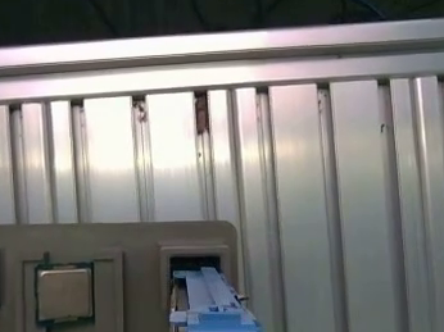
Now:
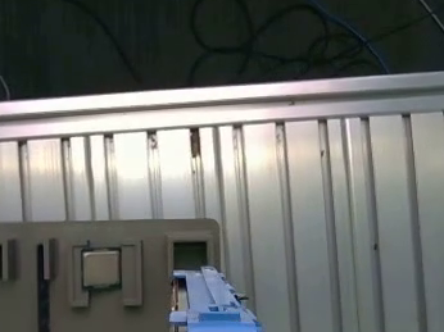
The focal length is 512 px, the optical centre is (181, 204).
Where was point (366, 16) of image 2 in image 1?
out of view
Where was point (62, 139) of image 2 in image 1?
[10, 106]
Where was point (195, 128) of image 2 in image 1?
[202, 91]
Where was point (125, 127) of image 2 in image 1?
[100, 90]
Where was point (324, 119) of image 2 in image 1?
[385, 80]
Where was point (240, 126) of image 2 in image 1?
[266, 88]
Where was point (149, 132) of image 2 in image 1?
[135, 97]
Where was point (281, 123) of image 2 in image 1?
[324, 85]
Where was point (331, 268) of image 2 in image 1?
[396, 292]
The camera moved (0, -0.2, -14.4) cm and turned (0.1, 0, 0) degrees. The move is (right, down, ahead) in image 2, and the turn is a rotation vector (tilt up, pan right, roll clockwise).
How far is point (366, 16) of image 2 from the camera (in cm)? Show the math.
Same point in image 1: out of view, so can't triangulate
Estimated depth ≈ 133.5 cm
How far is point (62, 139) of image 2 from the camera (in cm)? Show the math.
Same point in image 1: (10, 106)
Lens distortion: small
With the camera's turn undone = (10, 106) rotated by (-0.1, 0, 0) degrees = (10, 107)
Shift in x = 10 - 62 = -52 px
Pixels from centre = 10 - 181 = -171 px
Depth = (focal length · move right - pixels from centre · move ahead) / shift = (512 · 0 - (-171) · (-14.4)) / (-52) = (0 - 2462.4) / (-52) = -2462.4 / (-52) = 47.4 cm
